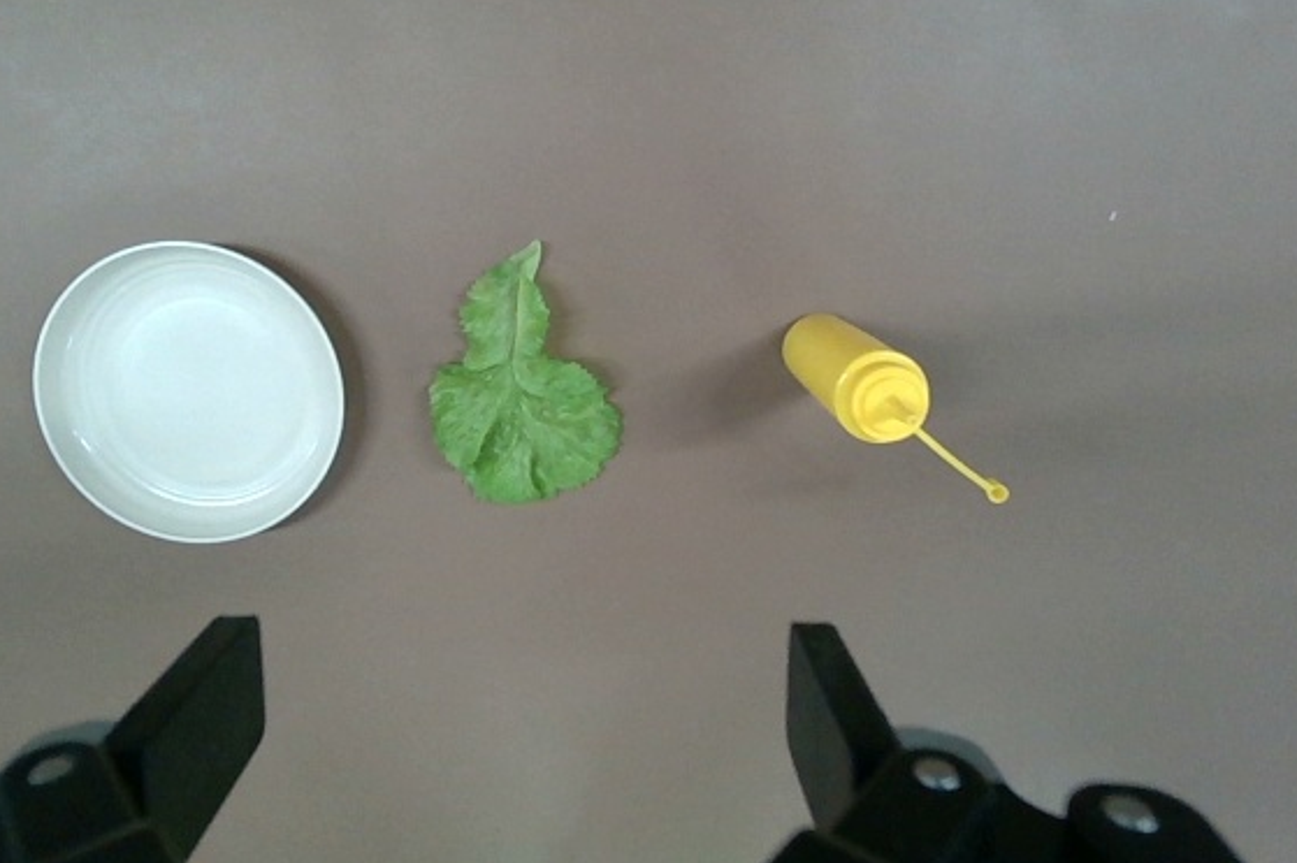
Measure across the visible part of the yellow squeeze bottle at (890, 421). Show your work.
Physical size: about 4.0 cm
Edges: (870, 442), (927, 385)
Size in the image = sqrt((927 - 870)^2 + (442 - 385)^2) = 81 px
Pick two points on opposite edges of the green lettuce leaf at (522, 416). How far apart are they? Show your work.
Physical size: about 13.9 cm
Edges: (467, 300), (558, 490)
Size in the image = sqrt((558 - 467)^2 + (490 - 300)^2) = 211 px
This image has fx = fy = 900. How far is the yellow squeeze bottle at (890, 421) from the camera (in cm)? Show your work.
Depth = focal length * physical size / size in the image = 900 * 4.0 / 81 = 44.4 cm
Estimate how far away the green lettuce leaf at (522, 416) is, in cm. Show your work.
Depth = focal length * physical size / size in the image = 900 * 13.9 / 211 = 59.3 cm
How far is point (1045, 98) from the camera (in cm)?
55.4
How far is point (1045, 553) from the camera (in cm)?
60.6
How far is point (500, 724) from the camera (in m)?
0.632
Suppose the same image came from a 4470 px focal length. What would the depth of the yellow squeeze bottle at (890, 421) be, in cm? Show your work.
Depth = focal length * physical size / size in the image = 4470 * 4.0 / 81 = 220.7 cm
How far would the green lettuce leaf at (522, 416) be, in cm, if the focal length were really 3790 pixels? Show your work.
Depth = focal length * physical size / size in the image = 3790 * 13.9 / 211 = 249.7 cm
